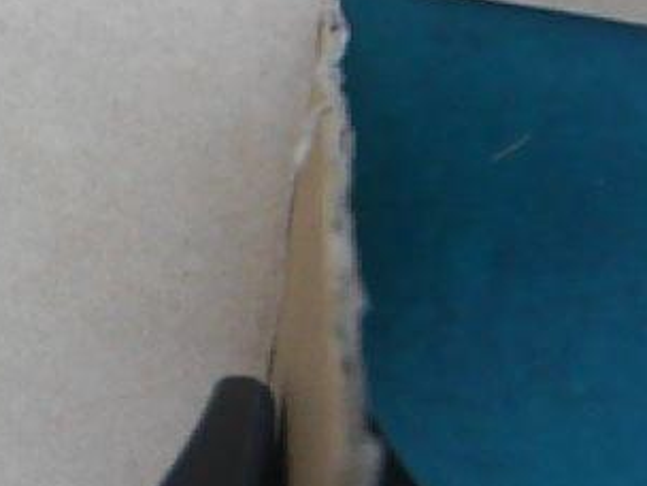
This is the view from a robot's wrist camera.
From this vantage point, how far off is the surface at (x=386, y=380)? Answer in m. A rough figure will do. Close to 0.15 m.
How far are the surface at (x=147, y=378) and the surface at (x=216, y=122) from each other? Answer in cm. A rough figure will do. 4 cm or so.
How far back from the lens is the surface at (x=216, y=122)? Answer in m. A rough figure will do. The camera is 0.14 m from the surface at (x=216, y=122).
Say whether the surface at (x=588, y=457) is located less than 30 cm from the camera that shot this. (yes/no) Yes
